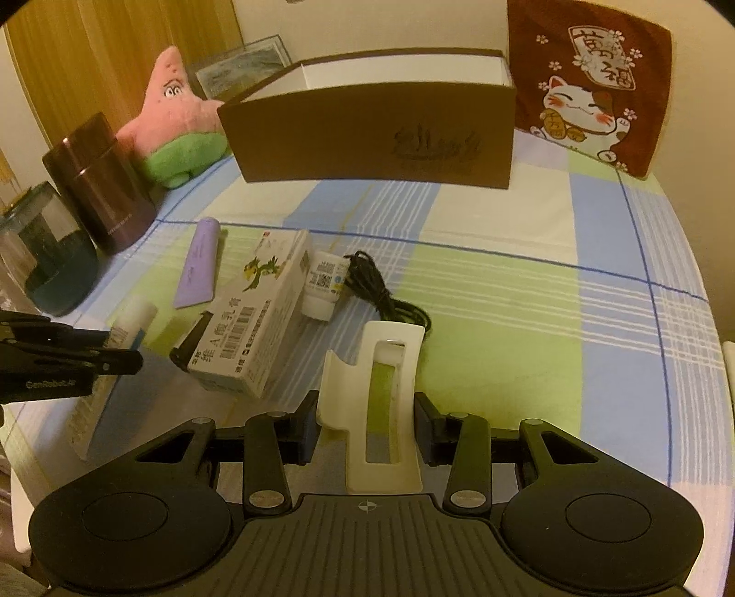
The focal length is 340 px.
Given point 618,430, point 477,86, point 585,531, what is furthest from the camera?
point 477,86

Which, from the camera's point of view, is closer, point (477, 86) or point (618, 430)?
point (618, 430)

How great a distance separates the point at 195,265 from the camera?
312 mm

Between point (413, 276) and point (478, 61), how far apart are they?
40.3 cm

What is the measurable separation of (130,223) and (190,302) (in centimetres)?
22.4

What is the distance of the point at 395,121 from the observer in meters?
0.308

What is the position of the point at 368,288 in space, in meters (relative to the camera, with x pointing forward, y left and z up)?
(0.257, -0.001, 0.022)

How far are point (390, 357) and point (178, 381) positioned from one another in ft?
0.627

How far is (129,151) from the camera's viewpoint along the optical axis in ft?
1.289

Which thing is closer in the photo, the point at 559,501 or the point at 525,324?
the point at 559,501

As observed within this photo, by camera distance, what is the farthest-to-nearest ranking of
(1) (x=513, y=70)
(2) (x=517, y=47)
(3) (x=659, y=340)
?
1. (1) (x=513, y=70)
2. (2) (x=517, y=47)
3. (3) (x=659, y=340)

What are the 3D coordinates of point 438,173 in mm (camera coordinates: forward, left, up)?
(348, -78, 157)

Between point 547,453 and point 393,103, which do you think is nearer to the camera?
point 547,453

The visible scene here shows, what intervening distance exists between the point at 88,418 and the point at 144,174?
41.8 cm

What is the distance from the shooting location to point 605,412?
0.590 ft

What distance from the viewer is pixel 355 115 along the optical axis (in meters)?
0.314

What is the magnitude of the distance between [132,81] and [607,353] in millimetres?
742

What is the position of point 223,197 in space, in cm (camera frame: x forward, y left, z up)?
(42.3, 19.7, 16.5)

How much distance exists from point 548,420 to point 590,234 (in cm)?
20.3

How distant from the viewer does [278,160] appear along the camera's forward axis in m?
0.388

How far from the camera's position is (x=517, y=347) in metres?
0.223

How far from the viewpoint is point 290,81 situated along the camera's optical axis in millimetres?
464

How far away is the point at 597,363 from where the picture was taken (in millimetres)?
203
